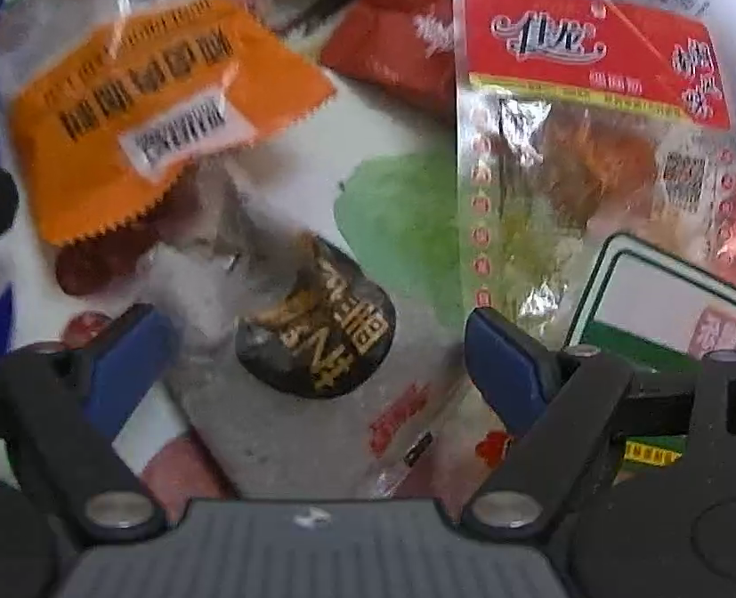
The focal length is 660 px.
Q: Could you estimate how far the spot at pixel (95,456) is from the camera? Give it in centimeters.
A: Around 7 centimeters.
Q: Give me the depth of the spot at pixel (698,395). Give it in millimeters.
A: About 80 millimeters.
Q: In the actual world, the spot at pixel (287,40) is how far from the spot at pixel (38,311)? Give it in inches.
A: Around 6 inches.
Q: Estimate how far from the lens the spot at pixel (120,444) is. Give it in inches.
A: The spot at pixel (120,444) sits about 6 inches away.
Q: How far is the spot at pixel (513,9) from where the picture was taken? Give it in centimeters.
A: Roughly 20 centimeters.
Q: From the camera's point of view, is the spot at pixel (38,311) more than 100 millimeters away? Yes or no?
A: Yes
